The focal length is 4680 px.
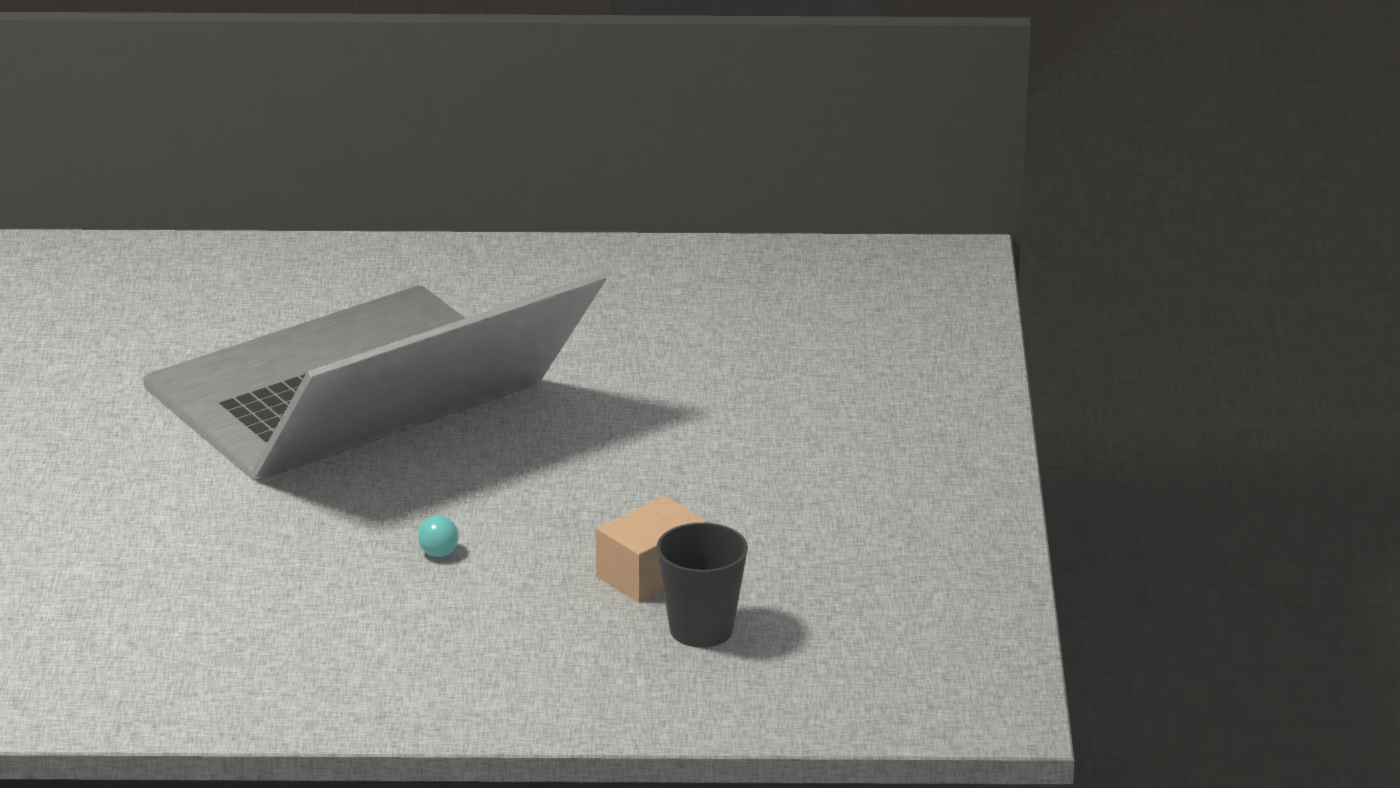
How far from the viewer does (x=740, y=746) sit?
4.234 m

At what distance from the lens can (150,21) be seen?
4.937 meters

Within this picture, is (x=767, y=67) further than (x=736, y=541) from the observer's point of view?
Yes

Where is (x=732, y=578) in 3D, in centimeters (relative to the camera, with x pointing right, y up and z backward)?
(3.0, -17.1, -433.5)

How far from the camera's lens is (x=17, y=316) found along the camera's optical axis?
4901 mm

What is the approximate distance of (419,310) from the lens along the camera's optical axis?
4.893 m

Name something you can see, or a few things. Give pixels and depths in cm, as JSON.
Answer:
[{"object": "box", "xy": [637, 546], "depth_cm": 442.1}, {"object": "laptop", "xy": [370, 383], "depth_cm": 454.0}]

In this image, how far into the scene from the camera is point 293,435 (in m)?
4.562

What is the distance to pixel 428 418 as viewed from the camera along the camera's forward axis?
4.717 metres

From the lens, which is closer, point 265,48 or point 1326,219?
point 265,48

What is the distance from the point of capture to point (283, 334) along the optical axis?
15.905 feet

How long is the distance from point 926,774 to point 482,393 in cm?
74.2

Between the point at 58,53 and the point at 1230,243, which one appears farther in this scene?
the point at 1230,243

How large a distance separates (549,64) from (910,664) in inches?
36.56

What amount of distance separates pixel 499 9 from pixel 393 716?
281.5 centimetres

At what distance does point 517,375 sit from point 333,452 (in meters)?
0.210

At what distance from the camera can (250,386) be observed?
4.756 meters

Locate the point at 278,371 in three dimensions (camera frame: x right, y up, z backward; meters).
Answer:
(-0.431, 0.023, -4.783)
